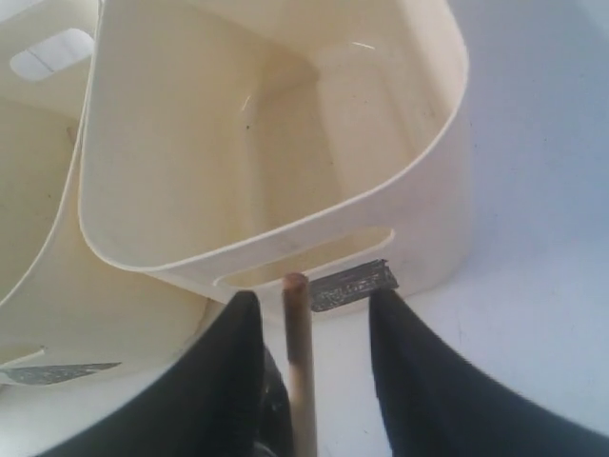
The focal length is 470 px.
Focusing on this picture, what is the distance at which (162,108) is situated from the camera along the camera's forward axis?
0.302 meters

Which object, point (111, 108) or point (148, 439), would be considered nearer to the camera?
point (148, 439)

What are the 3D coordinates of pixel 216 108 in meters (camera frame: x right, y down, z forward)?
(-0.069, -0.080, 0.372)

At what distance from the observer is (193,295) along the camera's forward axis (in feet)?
1.014

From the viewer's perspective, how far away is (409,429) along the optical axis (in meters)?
0.070

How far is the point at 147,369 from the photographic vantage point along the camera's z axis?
1.051ft

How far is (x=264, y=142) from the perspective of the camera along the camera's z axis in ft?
1.221

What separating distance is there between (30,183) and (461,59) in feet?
1.247

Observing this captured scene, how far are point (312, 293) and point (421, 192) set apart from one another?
88 mm

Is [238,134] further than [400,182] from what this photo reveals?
Yes

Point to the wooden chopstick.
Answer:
[302,367]

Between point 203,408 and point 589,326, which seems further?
point 589,326

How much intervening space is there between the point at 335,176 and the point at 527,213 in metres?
0.125

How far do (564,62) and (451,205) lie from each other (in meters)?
0.192

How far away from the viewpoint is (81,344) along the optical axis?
0.814ft

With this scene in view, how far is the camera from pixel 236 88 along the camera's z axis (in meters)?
0.389

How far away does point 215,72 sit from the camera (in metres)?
0.369

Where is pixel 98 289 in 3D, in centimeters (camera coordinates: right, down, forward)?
(-10.1, 4.0, 23.3)
